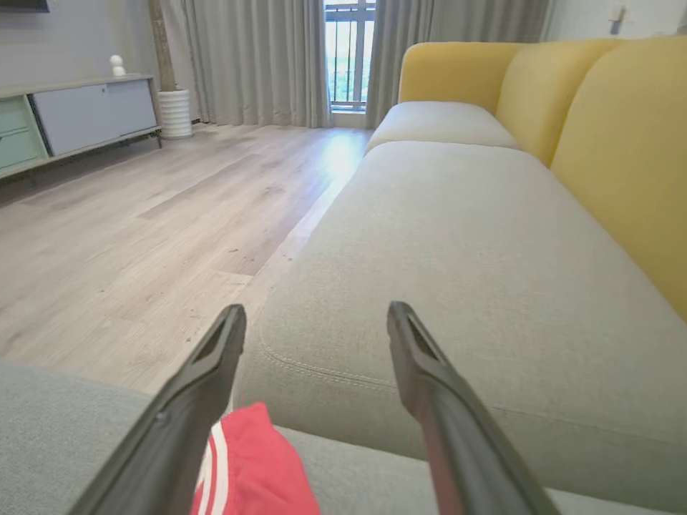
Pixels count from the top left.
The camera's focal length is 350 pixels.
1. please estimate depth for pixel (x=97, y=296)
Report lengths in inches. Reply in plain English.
39.4 inches from the camera.
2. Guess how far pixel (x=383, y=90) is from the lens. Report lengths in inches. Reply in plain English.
I'd estimate 124.3 inches.
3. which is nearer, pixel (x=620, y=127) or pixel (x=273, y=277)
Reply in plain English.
Pixel (x=620, y=127) is closer to the camera.
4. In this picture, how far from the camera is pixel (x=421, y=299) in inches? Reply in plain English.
Approximately 17.6 inches.
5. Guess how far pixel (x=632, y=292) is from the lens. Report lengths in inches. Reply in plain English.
It's about 19.8 inches away.
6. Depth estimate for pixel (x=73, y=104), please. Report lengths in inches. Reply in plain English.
It's about 73.0 inches away.
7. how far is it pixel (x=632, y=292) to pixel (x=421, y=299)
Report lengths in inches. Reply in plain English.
Approximately 11.9 inches.
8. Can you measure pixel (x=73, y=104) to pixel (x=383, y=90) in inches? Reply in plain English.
About 91.2 inches.
